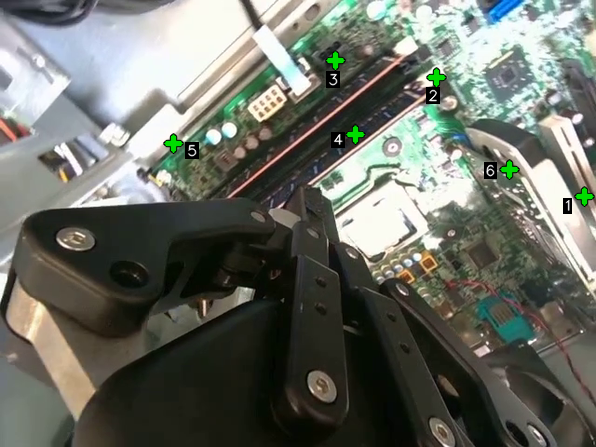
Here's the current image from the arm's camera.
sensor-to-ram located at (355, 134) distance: 20cm.
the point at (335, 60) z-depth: 19cm.
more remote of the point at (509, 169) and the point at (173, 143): The point at (173, 143).
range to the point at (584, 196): 22cm.
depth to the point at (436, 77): 19cm.
